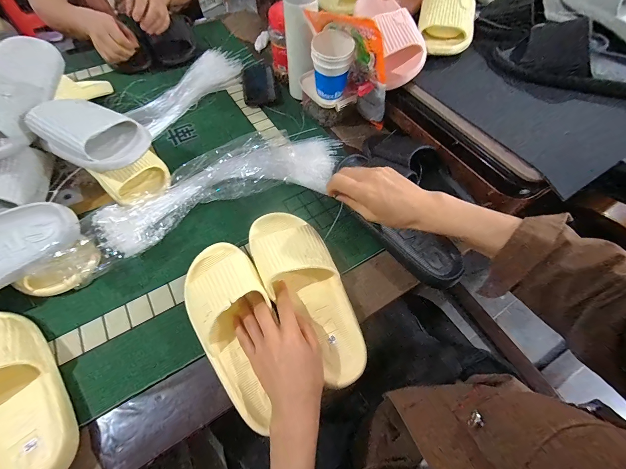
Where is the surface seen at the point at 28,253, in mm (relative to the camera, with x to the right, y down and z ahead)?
(-396, 27, 385)

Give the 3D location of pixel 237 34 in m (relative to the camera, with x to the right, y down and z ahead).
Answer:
(-0.226, -0.599, 0.824)

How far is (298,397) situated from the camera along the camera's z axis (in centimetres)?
29.2

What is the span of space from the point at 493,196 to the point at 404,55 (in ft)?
0.971

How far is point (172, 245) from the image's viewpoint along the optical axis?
450 mm

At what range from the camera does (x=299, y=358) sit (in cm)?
31.4

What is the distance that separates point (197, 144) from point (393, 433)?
0.602 metres

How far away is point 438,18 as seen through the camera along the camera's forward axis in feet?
1.786

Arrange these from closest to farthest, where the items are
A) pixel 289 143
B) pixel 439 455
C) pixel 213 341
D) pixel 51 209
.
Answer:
pixel 439 455 < pixel 213 341 < pixel 51 209 < pixel 289 143

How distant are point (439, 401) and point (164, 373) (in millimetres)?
333

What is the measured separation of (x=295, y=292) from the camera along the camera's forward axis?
391 millimetres

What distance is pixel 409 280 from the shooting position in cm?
41.7

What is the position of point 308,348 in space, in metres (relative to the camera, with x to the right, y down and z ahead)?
(-0.005, 0.134, 0.323)

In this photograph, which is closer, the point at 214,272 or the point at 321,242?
the point at 214,272

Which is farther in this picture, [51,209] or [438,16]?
[438,16]

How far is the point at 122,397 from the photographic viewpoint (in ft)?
1.112

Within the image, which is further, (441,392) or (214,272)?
(214,272)

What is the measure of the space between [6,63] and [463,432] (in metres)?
0.776

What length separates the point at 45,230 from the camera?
394 millimetres

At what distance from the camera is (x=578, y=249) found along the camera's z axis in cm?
28.1

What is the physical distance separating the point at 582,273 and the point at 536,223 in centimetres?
6.4

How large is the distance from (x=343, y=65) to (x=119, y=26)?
55.0cm

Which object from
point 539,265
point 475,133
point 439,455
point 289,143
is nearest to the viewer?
point 439,455
